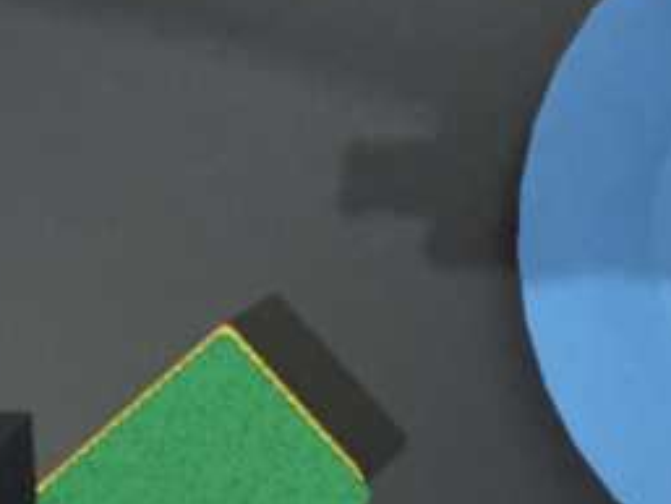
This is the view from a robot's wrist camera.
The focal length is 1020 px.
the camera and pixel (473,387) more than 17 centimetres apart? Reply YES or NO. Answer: YES
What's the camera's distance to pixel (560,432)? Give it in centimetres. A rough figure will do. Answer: 35 centimetres
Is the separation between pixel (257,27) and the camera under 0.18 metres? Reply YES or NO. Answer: NO
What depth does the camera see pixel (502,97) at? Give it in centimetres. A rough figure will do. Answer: 35 centimetres
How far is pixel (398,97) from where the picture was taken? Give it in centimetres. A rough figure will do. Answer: 35 centimetres
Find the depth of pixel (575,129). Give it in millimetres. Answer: 338 millimetres
